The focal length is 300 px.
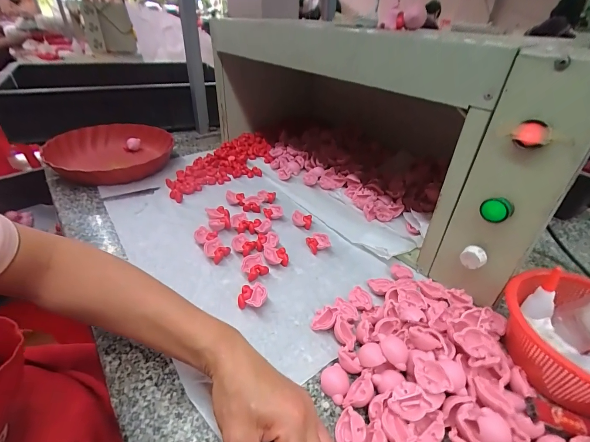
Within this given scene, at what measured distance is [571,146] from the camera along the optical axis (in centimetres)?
26.6

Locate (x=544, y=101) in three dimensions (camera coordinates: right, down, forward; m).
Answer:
(0.222, -0.106, 0.268)

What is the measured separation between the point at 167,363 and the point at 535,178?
1.350 ft

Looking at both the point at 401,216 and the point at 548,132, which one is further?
the point at 401,216

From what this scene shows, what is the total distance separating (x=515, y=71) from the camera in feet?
0.92

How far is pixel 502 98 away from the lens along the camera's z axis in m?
0.29

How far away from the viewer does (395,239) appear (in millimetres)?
473

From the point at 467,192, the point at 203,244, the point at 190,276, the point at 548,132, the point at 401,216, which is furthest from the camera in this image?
the point at 401,216

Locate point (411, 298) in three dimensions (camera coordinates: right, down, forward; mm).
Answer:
(143, 96, 370)

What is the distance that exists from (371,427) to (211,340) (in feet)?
0.51

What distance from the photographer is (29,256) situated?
0.27m

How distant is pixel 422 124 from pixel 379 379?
0.60 m

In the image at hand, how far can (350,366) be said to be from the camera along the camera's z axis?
0.987 feet

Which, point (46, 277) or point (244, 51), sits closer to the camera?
point (46, 277)

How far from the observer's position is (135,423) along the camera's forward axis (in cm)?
26.4

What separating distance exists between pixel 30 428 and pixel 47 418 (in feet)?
0.05

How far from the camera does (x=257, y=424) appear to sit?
0.21 m

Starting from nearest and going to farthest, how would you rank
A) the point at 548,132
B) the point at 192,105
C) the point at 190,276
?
1. the point at 548,132
2. the point at 190,276
3. the point at 192,105

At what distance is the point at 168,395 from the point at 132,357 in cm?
6.1

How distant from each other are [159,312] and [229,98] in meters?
0.74

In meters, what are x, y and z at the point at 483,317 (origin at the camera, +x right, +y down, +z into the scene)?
(0.211, 0.109, 0.338)

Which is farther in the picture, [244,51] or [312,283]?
[244,51]

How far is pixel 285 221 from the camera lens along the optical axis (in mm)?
526
